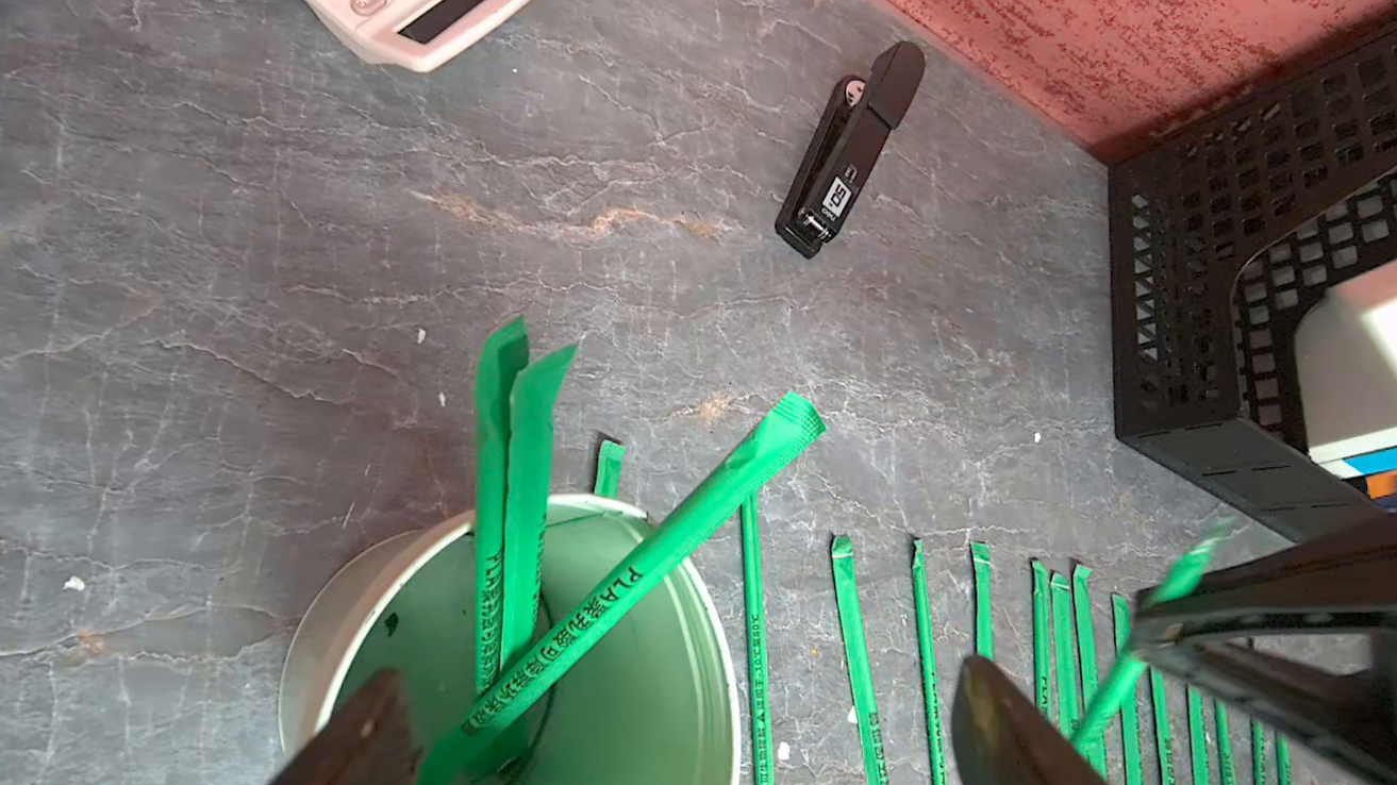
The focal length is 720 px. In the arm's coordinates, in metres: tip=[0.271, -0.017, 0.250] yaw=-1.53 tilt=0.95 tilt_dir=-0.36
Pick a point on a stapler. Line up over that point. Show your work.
Stapler: at (851, 150)
Going straight down, the gripper lands at: (397, 632)
Offset right in the picture ≈ 0.225 m
Offset up in the picture ≈ 0.254 m
Picture right, in the arm's axes = (cos(yaw), sin(yaw)) = (cos(-1.53), sin(-1.53)) = (0.041, -0.999)
Picture up, in the arm's axes = (-sin(yaw), cos(yaw)) = (0.999, 0.041)
Move = offset right * picture right + offset up * picture up = 0.225 * (0.041, -0.999) + 0.254 * (0.999, 0.041) = (0.263, -0.214) m
Target = tip + move = (0.271, -0.017) + (0.263, -0.214) = (0.534, -0.231) m
Distance to move = sqrt(0.263^2 + (-0.214)^2) = 0.339 m
Lined up already (within 0.02 m)? 0.339 >= 0.02, so no
